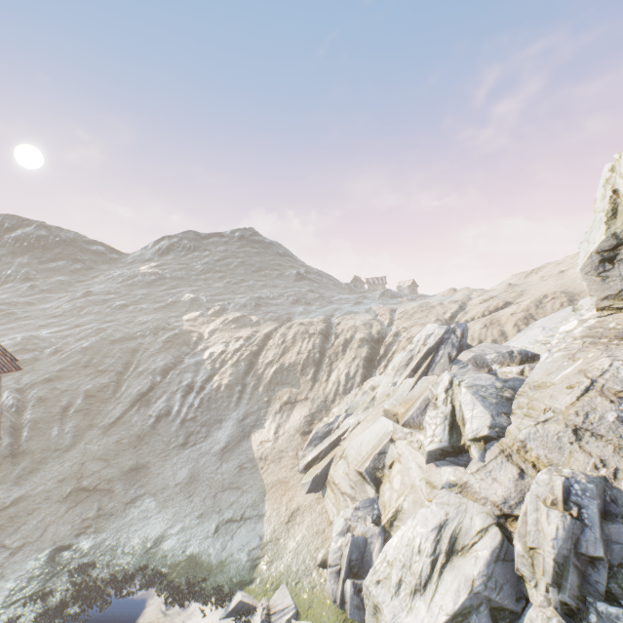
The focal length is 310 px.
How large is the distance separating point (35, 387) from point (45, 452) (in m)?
11.2

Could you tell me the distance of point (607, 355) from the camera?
13.7 metres

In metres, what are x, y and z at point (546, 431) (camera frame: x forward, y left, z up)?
(13.33, -10.02, -5.15)

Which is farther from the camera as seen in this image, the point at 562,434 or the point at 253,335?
the point at 253,335

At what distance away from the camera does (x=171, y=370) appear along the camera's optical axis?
4145cm

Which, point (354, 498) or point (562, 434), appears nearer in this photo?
point (562, 434)

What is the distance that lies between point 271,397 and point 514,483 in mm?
25788

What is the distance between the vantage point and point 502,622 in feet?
33.9

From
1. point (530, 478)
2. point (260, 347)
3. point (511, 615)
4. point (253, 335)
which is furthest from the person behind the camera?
point (253, 335)

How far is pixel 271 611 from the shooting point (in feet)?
48.3

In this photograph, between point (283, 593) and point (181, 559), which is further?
point (181, 559)

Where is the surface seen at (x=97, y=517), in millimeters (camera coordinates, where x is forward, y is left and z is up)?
(22140, 15197, -14687)

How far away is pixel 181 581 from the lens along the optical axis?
1720cm

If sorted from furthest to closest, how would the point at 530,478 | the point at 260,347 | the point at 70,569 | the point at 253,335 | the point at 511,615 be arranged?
the point at 253,335, the point at 260,347, the point at 70,569, the point at 530,478, the point at 511,615

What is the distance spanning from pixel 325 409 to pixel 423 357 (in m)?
12.1

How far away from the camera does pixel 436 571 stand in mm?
11906

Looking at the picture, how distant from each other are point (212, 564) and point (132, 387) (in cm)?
2557

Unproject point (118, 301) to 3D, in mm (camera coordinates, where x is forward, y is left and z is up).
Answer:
(66478, 41222, 1908)

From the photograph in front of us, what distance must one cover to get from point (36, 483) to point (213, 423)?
1416 cm

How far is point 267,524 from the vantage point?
20448 millimetres

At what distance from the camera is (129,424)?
3190 centimetres

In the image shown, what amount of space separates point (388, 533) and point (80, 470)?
1013 inches

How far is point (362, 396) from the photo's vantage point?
2975 cm
